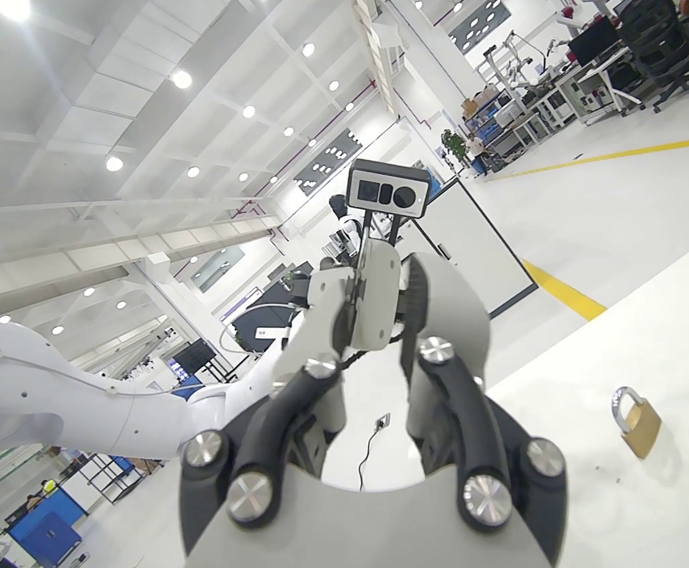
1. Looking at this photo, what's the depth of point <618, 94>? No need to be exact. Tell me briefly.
3.4 m.
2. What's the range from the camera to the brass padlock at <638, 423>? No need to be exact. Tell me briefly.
About 0.3 m from the camera.
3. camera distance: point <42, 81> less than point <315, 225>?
Yes
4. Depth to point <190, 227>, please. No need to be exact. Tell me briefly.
It's roughly 6.3 m from the lens.
